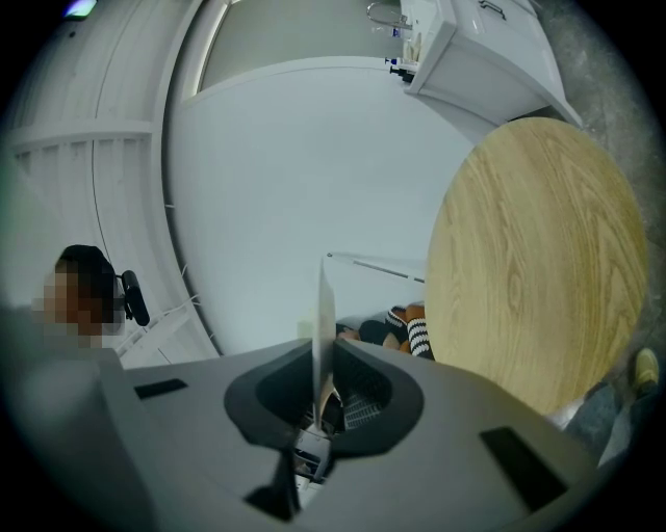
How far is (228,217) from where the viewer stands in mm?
972

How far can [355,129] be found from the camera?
652 millimetres

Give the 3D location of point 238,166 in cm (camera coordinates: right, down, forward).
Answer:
(-59.9, -60.3, 80.9)

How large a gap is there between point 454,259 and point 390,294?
70.8 cm

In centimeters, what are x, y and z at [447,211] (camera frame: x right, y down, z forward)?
(33.8, -15.8, 40.8)

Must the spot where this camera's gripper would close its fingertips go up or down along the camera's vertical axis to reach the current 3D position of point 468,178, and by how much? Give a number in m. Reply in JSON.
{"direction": "up", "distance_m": 0.267}

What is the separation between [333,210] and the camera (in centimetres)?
85.6

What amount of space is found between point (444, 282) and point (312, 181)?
77.5 cm

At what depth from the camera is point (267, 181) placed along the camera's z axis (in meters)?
0.832

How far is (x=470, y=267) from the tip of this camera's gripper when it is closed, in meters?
0.365

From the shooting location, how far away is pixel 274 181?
0.828 m

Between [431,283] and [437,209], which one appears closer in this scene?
[431,283]

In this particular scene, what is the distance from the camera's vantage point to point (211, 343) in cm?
168.6

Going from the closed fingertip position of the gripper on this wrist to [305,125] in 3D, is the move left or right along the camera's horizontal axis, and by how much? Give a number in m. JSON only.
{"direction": "left", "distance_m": 0.150}

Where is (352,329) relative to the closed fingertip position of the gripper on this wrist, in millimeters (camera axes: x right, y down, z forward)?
(140, 471, 1093)

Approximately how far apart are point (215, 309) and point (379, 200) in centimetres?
187.9

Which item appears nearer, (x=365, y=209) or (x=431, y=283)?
(x=431, y=283)

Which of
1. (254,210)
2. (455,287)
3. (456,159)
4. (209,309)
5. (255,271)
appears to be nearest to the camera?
(455,287)

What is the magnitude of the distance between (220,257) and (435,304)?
144.4cm

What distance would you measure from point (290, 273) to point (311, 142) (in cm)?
82.1

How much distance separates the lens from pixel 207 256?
1.159 m

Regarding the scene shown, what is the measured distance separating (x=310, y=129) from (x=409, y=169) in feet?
1.815

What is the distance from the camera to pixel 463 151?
1.939 feet

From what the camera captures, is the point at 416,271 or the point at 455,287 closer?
the point at 455,287

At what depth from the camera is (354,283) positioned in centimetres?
104.0

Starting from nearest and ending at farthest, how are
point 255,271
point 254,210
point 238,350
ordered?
point 254,210
point 255,271
point 238,350

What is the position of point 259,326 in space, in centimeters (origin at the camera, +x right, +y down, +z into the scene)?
(-75.2, 62.8, 143.4)
